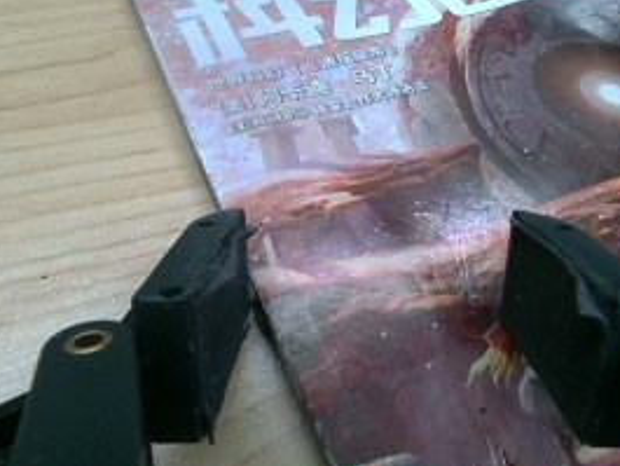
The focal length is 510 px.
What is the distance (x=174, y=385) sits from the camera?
69 mm

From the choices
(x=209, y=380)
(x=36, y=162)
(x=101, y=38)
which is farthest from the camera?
(x=101, y=38)

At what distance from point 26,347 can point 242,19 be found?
0.360ft

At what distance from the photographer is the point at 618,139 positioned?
0.128m

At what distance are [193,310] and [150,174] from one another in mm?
69

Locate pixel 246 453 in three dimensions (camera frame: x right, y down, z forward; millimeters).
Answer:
(-11, 39, 92)

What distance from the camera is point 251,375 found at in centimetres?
9.2

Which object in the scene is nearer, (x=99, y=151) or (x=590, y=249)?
(x=590, y=249)

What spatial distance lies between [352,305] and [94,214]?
66 mm

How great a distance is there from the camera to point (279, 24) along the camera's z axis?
0.156 m

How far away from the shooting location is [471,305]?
9.1cm

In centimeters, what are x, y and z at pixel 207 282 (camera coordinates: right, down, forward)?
(-1.5, 0.7, 7.4)

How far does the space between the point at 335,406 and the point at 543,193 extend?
0.068 m

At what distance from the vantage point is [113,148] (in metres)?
0.131

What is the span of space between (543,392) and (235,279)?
54 mm

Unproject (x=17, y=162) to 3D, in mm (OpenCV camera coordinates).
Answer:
(-72, -17, 126)

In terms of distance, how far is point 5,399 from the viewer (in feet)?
0.311

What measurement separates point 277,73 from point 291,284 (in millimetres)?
75

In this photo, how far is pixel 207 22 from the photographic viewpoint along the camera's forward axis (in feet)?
0.507

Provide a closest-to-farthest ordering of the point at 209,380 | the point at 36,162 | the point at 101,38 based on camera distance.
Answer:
the point at 209,380, the point at 36,162, the point at 101,38

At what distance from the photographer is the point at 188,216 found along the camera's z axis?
121 mm

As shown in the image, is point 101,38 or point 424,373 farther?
point 101,38

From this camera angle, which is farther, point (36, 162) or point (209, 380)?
point (36, 162)
